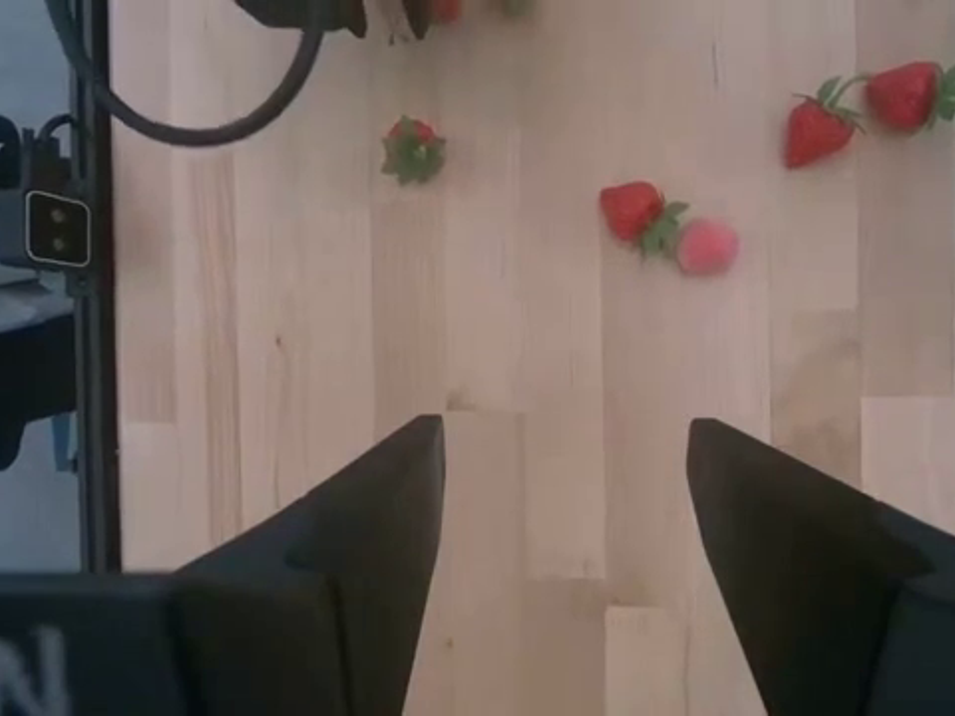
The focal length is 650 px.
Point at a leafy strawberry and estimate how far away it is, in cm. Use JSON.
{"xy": [918, 92], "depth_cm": 32.6}
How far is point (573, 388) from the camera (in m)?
0.382
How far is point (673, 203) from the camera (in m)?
0.356
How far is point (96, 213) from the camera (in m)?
0.429
